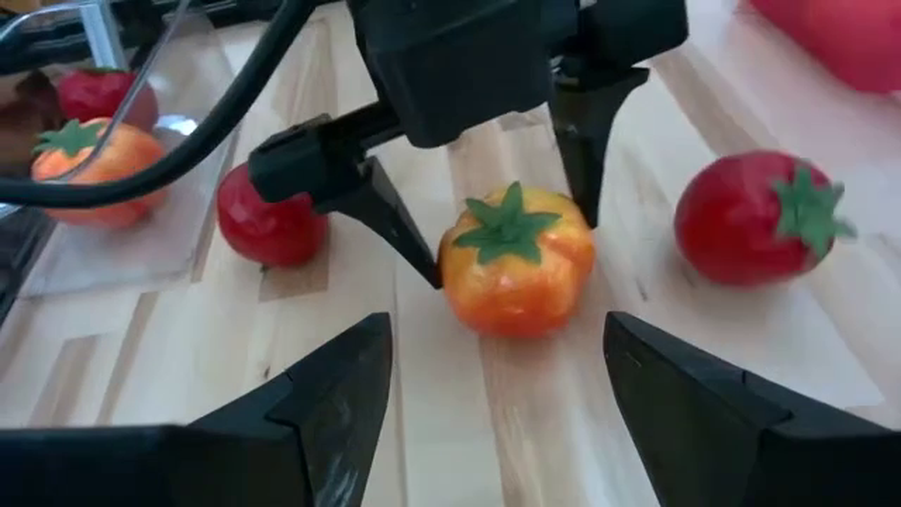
How far must I push the gripper forward so the fingertips line up with the red fruit at (758, 226)? Give it in cm.
10.5 cm

In the left-right direction, how far is the red fruit at (758, 226) from the fingers? Give it in cm.
right by 12.6 cm

